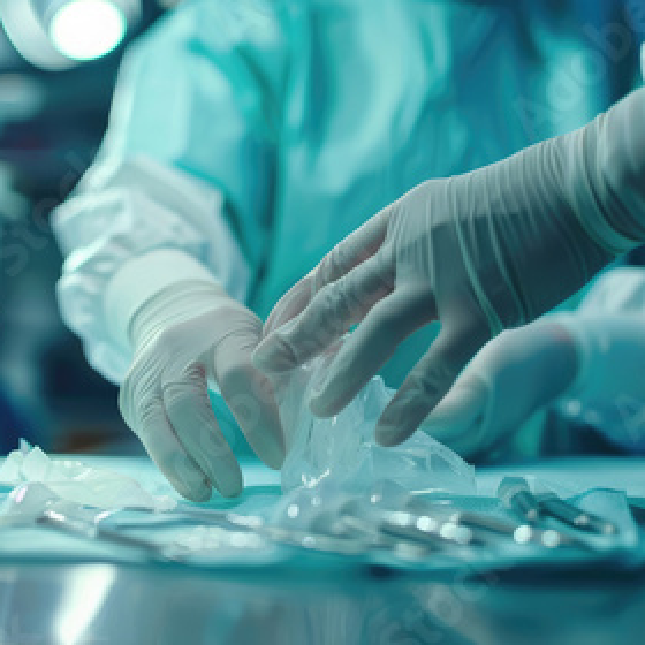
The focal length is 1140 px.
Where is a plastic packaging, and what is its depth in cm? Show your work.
Pixel: (358, 443)
Opposite edges: (279, 411), (475, 489)
Apparent span = sqrt((475 - 279)**2 + (489 - 411)**2) = 211 px
Actual span ~ 11.9 cm
Distance = focal length * actual span / apparent span = 1140 * 11.9 / 211 = 64.3 cm
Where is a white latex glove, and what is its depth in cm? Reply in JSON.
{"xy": [480, 259], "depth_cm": 61.0}
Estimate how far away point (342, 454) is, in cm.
63.7
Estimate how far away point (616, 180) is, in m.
0.603
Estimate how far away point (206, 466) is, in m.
0.667
